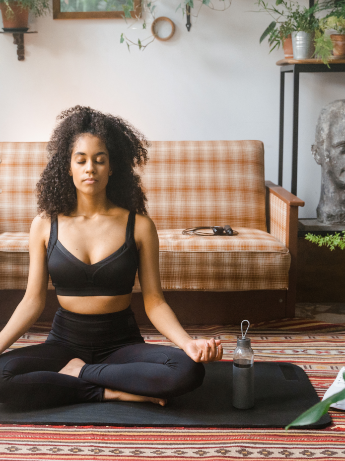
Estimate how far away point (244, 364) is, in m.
1.766
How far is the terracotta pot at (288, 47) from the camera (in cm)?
309.4
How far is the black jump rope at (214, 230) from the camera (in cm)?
271.9
